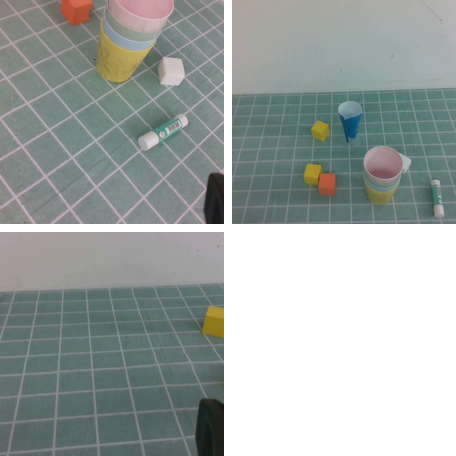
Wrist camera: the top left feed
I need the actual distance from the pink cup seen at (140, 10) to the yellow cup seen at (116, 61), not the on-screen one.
8.7 centimeters
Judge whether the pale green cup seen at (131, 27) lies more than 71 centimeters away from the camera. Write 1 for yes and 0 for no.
0
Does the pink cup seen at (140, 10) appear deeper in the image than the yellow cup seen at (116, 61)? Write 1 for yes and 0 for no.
0
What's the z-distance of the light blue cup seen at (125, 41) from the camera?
34.4 centimeters
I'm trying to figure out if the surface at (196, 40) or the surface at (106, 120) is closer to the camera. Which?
the surface at (106, 120)
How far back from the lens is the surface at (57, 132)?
37.3 centimeters
